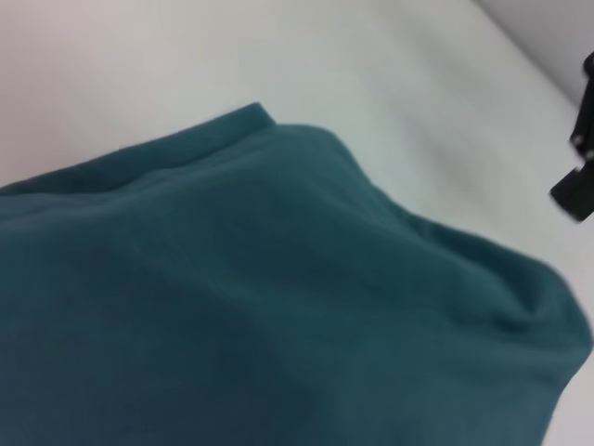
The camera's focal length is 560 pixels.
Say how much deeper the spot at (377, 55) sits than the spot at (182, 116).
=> approx. 6.5 in
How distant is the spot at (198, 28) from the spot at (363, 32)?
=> approx. 7.1 in
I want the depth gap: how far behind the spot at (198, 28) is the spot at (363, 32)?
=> approx. 4.7 in
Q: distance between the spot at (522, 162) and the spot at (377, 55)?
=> approx. 6.7 in
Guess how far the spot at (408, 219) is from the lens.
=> approx. 15.6 in
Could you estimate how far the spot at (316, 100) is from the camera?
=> approx. 16.7 in
